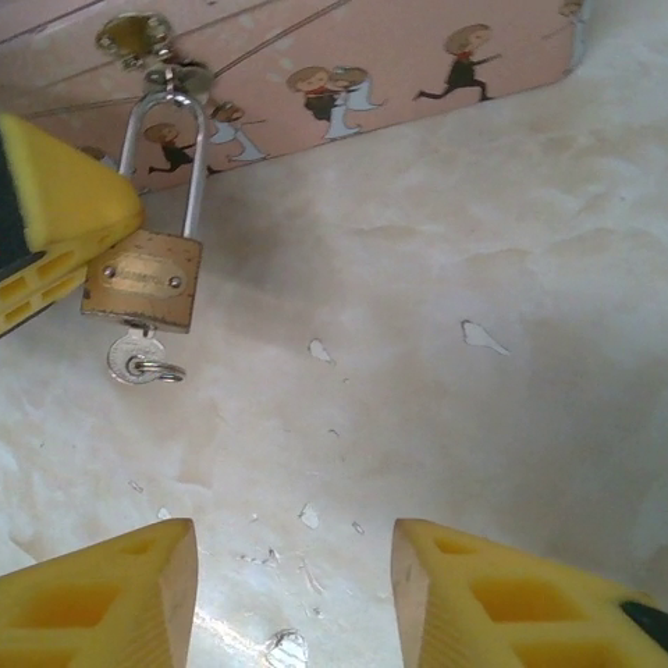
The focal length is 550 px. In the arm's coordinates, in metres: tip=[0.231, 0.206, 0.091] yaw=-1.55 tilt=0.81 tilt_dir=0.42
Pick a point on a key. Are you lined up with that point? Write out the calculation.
Key: pixel (134, 356)
Spot straight below the gripper: (396, 524)
Gap right in the picture ≈ -0.057 m
Gap up in the picture ≈ 0.045 m
Picture right, in the arm's axes = (cos(yaw), sin(yaw)) = (cos(-1.55), sin(-1.55)) = (0.021, -1.000)
Picture up, in the arm's axes = (-sin(yaw), cos(yaw)) = (1.000, 0.021)
Move = gap right × picture right + gap up × picture up = -0.057 × (0.021, -1.000) + 0.045 × (1.000, 0.021) = (0.044, 0.058) m
Target = tip + move = (0.231, 0.206) + (0.044, 0.058) = (0.275, 0.264) m
Length of the move = √(0.044² + 0.058²) = 0.073 m
Lined up (within 0.02 m)? 0.073 ≥ 0.02, so no
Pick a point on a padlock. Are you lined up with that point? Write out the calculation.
Padlock: pixel (141, 283)
Spot straight below the gripper: (396, 524)
Gap right in the picture ≈ -0.052 m
Gap up in the picture ≈ 0.064 m
Picture right, in the arm's axes = (cos(yaw), sin(yaw)) = (cos(-1.55), sin(-1.55)) = (0.021, -1.000)
Picture up, in the arm's axes = (-sin(yaw), cos(yaw)) = (1.000, 0.021)
Move = gap right × picture right + gap up × picture up = -0.052 × (0.021, -1.000) + 0.064 × (1.000, 0.021) = (0.063, 0.053) m
Target = tip + move = (0.231, 0.206) + (0.063, 0.053) = (0.294, 0.259) m
Length of the move = √(0.063² + 0.053²) = 0.082 m
Lined up (within 0.02 m)? 0.082 ≥ 0.02, so no
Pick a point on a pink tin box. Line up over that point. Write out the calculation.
Pink tin box: pixel (402, 98)
Spot straight below the gripper: (396, 524)
Gap right in the picture ≈ 0.015 m
Gap up in the picture ≈ 0.136 m
Picture right, in the arm's axes = (cos(yaw), sin(yaw)) = (cos(-1.55), sin(-1.55)) = (0.021, -1.000)
Picture up, in the arm's axes = (-sin(yaw), cos(yaw)) = (1.000, 0.021)
Move = gap right × picture right + gap up × picture up = 0.015 × (0.021, -1.000) + 0.136 × (1.000, 0.021) = (0.136, -0.012) m
Target = tip + move = (0.231, 0.206) + (0.136, -0.012) = (0.367, 0.194) m
Length of the move = √(0.136² + (-0.012)²) = 0.137 m
Lined up before the move (within 0.02 m)? 0.137 ≥ 0.02, so no
